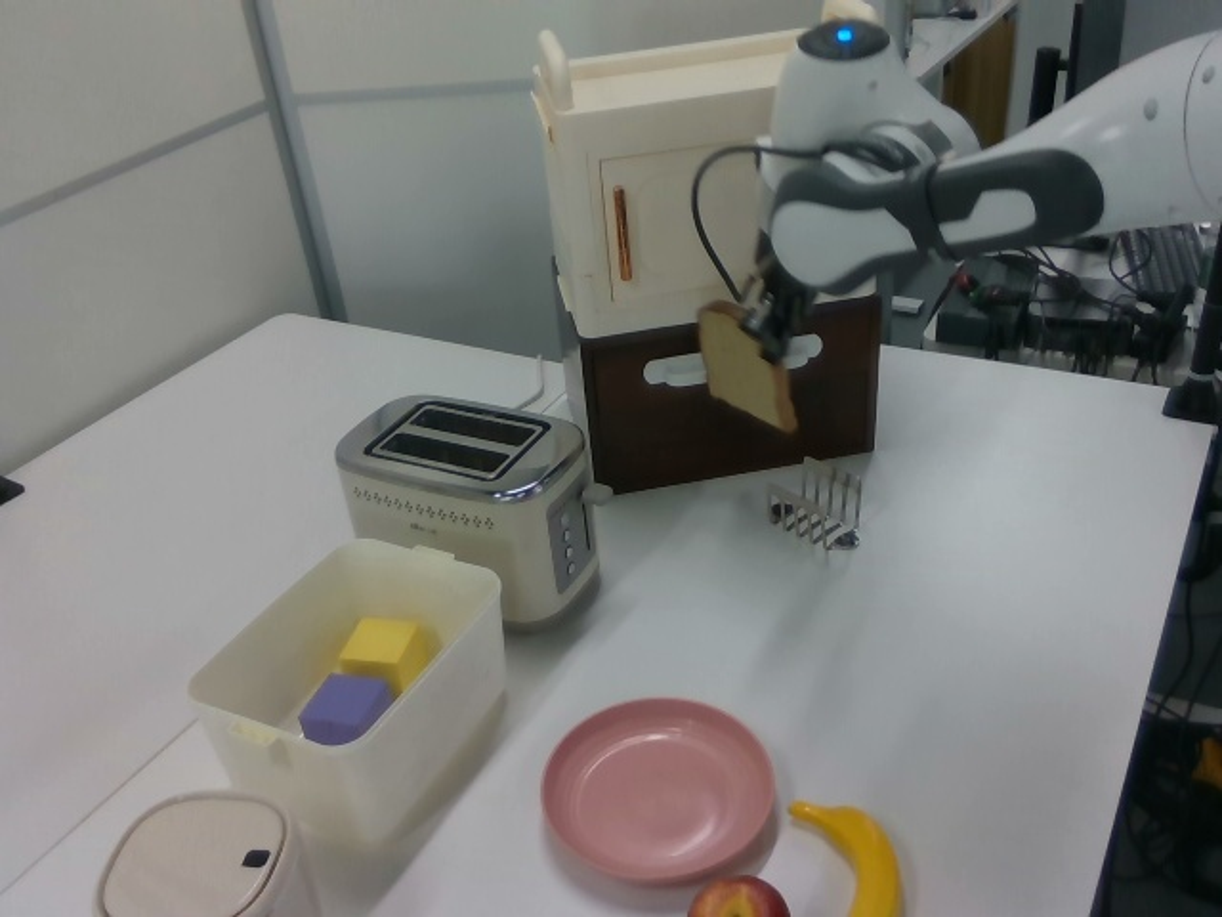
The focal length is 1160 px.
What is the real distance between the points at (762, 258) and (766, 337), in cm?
7.5
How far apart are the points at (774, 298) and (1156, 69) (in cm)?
42.5
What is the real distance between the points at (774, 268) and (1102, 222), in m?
0.359
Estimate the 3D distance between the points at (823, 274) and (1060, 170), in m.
0.194
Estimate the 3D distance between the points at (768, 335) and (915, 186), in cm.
32.1
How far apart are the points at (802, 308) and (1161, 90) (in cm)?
46.5
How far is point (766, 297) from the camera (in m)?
1.066
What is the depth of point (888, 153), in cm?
84.5
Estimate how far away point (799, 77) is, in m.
0.884
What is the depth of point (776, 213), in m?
0.861
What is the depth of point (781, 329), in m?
1.112
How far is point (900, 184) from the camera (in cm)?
77.8
